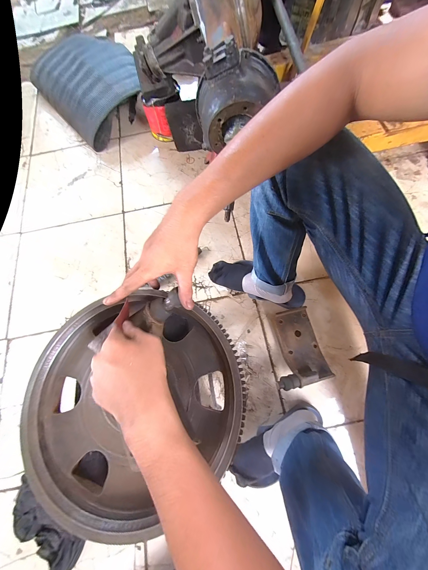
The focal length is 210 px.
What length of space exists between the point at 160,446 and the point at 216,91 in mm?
589

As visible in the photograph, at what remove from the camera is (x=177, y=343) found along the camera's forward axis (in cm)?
34.7

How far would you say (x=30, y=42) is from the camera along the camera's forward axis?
1.155 metres

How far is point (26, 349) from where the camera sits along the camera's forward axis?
0.669 meters

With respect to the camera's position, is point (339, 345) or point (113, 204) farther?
point (113, 204)

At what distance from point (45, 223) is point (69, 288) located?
294 mm

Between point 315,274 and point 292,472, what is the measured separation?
53.0cm

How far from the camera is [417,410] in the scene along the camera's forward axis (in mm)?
273

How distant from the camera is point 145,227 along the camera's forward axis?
0.801m

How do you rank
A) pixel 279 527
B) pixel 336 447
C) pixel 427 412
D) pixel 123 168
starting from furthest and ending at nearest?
1. pixel 123 168
2. pixel 279 527
3. pixel 336 447
4. pixel 427 412

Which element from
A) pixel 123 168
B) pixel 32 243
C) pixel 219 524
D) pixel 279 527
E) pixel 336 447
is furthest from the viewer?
pixel 123 168

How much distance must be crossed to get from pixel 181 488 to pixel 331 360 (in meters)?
0.591

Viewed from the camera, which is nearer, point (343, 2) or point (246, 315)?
point (246, 315)

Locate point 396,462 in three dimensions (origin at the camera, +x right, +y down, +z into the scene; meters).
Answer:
(0.204, 0.199, 0.241)

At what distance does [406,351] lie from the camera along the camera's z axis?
13.04 inches

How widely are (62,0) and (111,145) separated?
112.7 cm

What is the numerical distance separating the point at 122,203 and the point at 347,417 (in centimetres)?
100.5

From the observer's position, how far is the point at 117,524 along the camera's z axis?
0.259m

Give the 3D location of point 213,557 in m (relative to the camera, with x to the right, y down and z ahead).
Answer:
(0.000, 0.173, 0.136)

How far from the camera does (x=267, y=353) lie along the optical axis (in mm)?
632

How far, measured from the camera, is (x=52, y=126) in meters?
0.958

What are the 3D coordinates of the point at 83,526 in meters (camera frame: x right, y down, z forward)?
(-0.155, 0.287, 0.255)

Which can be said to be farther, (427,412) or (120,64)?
(120,64)
